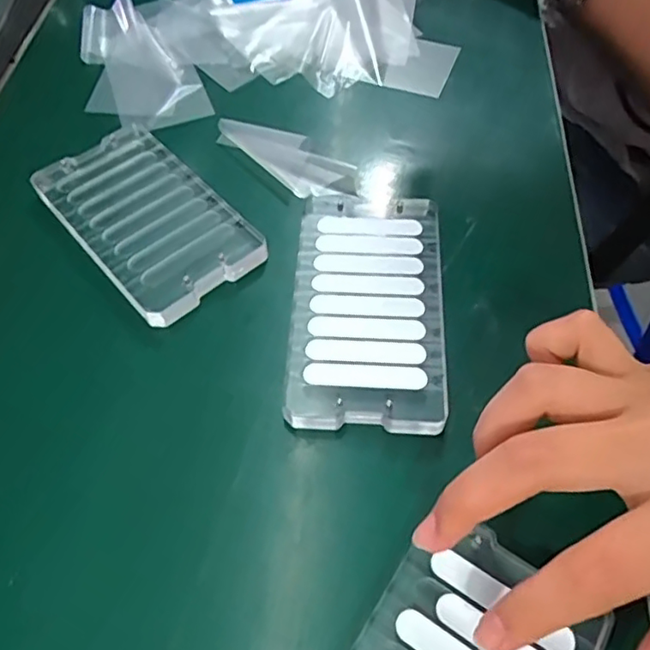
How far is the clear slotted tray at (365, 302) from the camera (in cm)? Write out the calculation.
Endpoints: (362, 199), (362, 425)
Real span ≈ 10.5 cm
Span in the image = 425 - 199 = 226 px
Focal length ≈ 600 px
Depth = focal length * real span / span in the image = 600 * 10.5 / 226 = 27.9 cm
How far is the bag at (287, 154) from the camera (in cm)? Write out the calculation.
Endpoints: (222, 118), (350, 193)
Real span ≈ 8.4 cm
Span in the image = sqrt((350 - 222)^2 + (193 - 118)^2) = 148 px
Depth = focal length * real span / span in the image = 600 * 8.4 / 148 = 34.1 cm
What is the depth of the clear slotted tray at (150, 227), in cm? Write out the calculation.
Endpoints: (66, 157), (196, 308)
Real span ≈ 10.3 cm
Span in the image = sqrt((196 - 66)^2 + (308 - 157)^2) = 199 px
Depth = focal length * real span / span in the image = 600 * 10.3 / 199 = 31.1 cm
